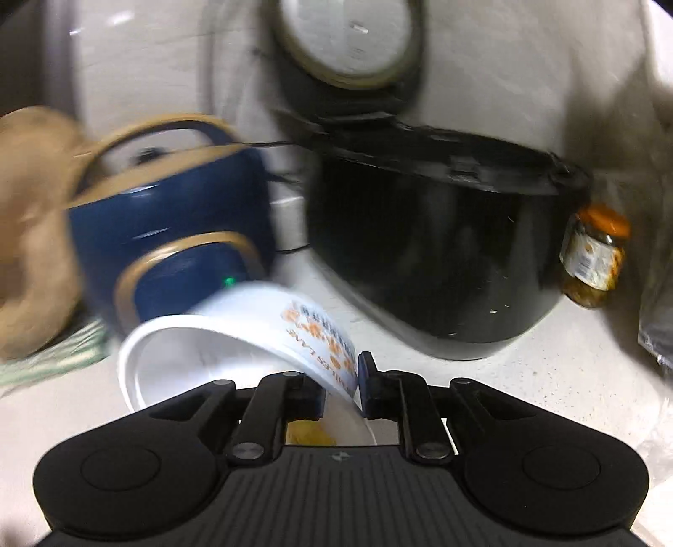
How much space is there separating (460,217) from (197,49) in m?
0.42

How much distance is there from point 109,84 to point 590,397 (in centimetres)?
67.9

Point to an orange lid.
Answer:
(607, 221)

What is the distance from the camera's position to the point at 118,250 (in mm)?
186

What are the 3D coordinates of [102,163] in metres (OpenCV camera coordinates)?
(-0.230, -0.116, 0.217)

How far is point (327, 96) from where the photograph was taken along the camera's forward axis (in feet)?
1.17

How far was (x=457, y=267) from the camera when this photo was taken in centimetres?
21.1

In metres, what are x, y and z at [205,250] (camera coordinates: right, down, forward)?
(-0.098, -0.024, 0.214)

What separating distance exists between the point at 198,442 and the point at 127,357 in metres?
0.10

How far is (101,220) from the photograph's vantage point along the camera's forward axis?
176 mm

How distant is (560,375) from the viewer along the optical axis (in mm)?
231

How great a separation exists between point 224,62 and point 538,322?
1.744ft

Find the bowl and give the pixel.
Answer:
[269,320]

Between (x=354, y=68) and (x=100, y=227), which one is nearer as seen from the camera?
(x=100, y=227)

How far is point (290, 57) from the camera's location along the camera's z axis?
0.30 metres

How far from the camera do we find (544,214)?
187 millimetres

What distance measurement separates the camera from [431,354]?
0.904 ft

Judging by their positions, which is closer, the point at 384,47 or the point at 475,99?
the point at 384,47

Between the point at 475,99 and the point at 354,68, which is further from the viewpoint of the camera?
the point at 475,99
